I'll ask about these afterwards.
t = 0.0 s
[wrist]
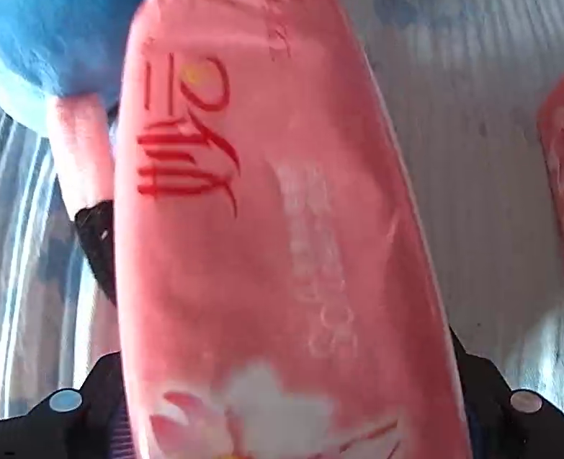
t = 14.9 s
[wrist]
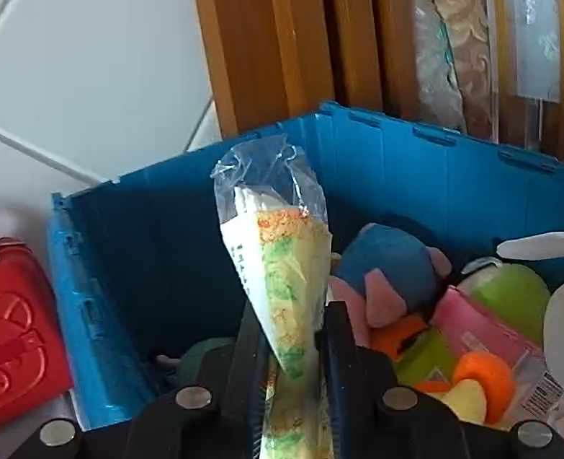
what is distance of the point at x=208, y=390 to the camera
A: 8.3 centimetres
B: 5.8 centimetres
A: 8.3 centimetres
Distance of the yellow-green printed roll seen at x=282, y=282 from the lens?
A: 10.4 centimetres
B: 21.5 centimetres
A: 10.4 centimetres
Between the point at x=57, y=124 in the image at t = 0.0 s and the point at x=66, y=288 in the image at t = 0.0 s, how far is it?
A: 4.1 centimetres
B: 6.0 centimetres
B: 6.0 centimetres
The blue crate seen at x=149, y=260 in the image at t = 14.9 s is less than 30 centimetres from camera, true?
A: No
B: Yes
A: No
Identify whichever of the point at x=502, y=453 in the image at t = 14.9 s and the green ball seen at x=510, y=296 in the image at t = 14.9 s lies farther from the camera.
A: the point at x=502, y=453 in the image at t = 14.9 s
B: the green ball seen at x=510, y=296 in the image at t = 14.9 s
B: the green ball seen at x=510, y=296 in the image at t = 14.9 s
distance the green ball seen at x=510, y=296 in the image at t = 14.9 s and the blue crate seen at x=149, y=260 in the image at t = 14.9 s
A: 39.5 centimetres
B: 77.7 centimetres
A: 39.5 centimetres
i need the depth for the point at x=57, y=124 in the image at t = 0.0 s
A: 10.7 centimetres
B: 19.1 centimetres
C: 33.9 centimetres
A: 10.7 centimetres
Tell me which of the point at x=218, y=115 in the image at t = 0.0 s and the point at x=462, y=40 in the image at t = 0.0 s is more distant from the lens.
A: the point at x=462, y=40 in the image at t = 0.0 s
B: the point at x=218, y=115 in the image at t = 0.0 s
A: the point at x=462, y=40 in the image at t = 0.0 s
